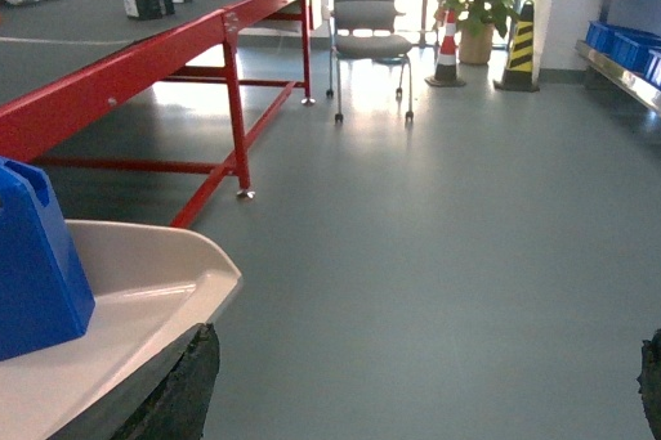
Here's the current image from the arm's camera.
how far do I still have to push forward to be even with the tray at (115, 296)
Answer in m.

Around 0.154 m to go.

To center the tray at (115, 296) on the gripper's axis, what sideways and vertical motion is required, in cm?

Go 16.4 cm left and 11.1 cm down.

